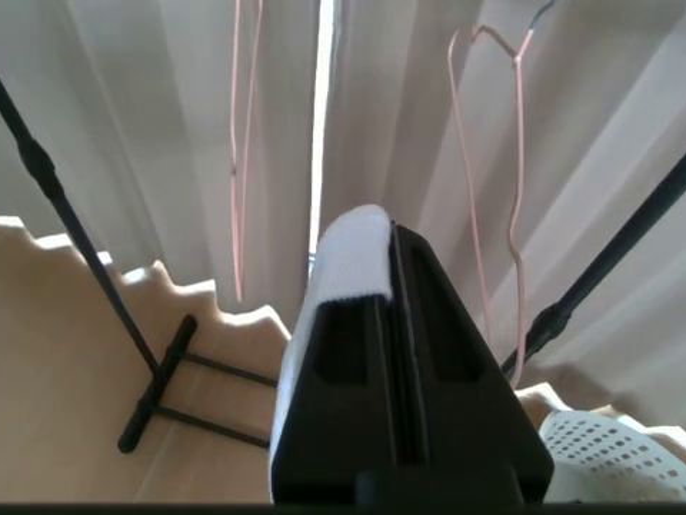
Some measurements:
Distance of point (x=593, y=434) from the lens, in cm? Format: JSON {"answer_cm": 108.5}
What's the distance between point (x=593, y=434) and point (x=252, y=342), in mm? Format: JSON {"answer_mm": 938}
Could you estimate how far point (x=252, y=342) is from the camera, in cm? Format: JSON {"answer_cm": 141.8}
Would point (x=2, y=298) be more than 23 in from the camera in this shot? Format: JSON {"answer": true}
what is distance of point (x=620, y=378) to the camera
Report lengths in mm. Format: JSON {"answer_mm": 1145}
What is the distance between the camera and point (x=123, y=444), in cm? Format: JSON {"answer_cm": 120.5}
